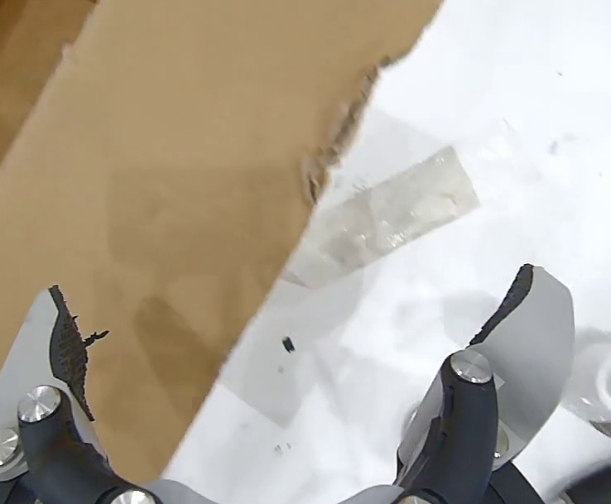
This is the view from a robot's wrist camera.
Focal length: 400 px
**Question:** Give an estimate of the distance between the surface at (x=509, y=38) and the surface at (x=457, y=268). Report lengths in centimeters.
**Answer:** approx 17.3 cm

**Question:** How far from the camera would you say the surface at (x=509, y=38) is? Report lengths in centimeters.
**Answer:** About 28.6 cm.

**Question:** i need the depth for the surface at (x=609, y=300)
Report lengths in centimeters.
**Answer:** 25.5 cm from the camera.

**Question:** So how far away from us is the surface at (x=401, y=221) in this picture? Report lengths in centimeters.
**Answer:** Maybe 28.2 cm.

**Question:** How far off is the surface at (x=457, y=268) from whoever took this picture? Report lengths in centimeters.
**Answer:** I'd estimate 27.2 cm.

